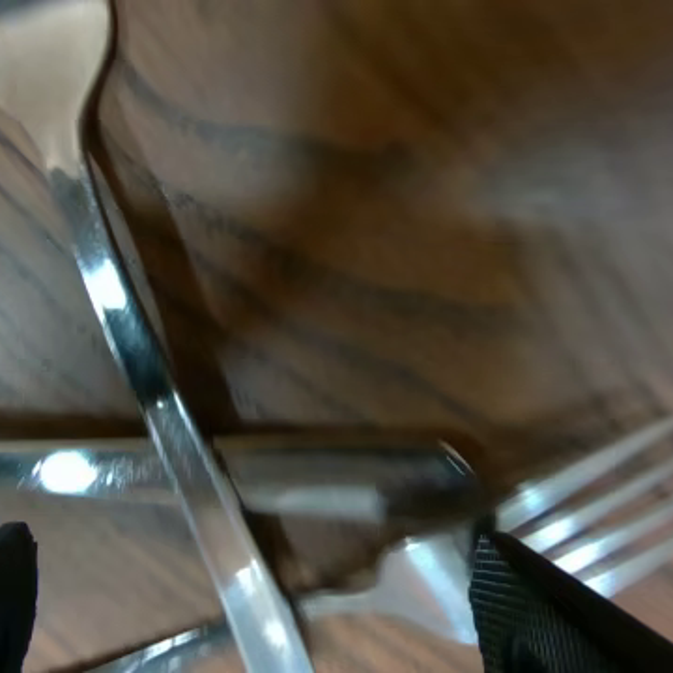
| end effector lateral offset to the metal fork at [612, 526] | Right by 2.5 inches. |
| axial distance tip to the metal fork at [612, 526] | 0.5 inches. |
